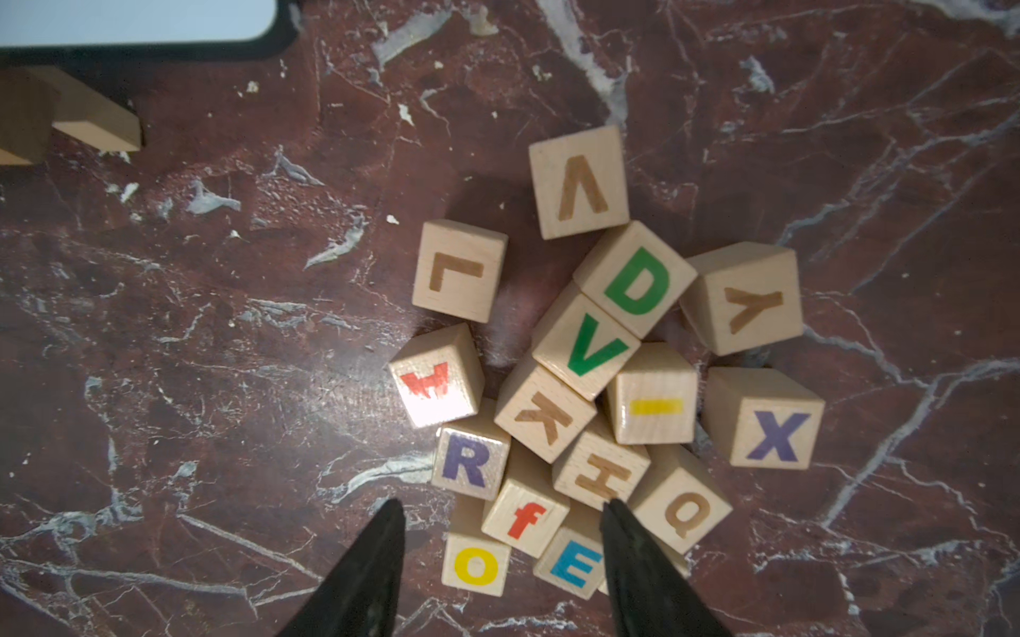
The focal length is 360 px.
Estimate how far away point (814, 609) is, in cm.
19.3
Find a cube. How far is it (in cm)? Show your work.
Position in the image: (763, 414)
Endpoints: (760, 466), (765, 369)
Apparent size = √((765 - 760)² + (466 - 369)²) = 97 px
Real size ≈ 3.8 cm
Distance from the camera = focal length · real size / apparent size = 360 · 3.8 / 97 = 14.1 cm
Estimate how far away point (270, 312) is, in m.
0.174
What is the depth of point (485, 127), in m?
0.147
